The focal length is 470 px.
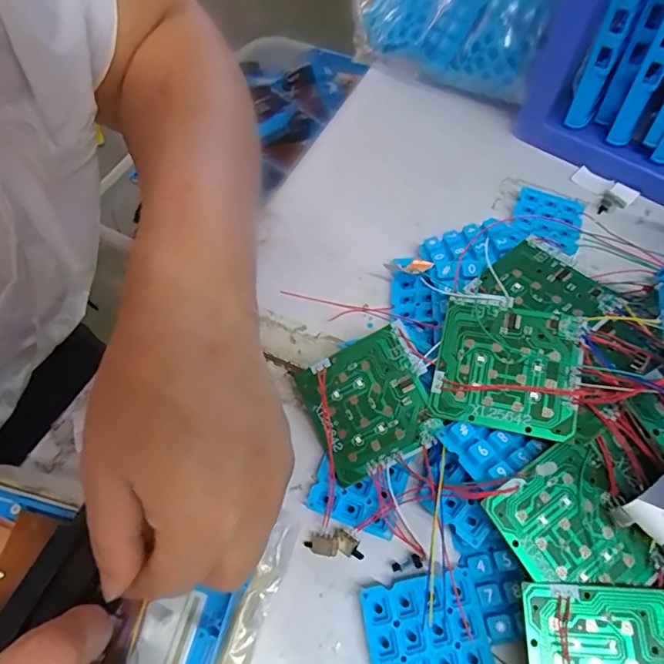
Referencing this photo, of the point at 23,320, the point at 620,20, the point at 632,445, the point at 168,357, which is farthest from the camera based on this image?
the point at 620,20

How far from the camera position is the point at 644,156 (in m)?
0.383

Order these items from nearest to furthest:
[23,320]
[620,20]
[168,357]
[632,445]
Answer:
[168,357]
[632,445]
[23,320]
[620,20]

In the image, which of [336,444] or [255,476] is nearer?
[255,476]

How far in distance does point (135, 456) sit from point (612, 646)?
0.704ft

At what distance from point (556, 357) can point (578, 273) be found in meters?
0.070

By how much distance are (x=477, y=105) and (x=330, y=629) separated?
1.438ft

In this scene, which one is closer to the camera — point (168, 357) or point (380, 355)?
point (168, 357)

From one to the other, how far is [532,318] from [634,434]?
2.93 inches

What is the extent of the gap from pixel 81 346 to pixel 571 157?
0.487m

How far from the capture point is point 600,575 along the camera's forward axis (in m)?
0.220

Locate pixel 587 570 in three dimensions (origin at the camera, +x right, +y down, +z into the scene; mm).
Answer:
(118, 110, 220)

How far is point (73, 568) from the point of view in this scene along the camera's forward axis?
0.660 ft

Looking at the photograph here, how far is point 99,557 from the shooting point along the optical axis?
182mm

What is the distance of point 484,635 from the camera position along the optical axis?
0.240m

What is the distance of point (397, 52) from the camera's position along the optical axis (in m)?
0.461

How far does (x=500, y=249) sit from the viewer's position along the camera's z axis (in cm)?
32.3

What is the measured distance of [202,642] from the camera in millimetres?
217

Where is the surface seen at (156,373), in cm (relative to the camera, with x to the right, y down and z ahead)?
(-6.0, 1.4, 16.3)

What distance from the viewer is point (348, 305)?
33.2cm

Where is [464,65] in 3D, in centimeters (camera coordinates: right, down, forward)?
(11.9, -24.0, 42.7)

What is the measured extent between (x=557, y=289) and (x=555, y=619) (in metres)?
0.173

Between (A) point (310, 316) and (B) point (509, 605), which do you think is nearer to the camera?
(B) point (509, 605)
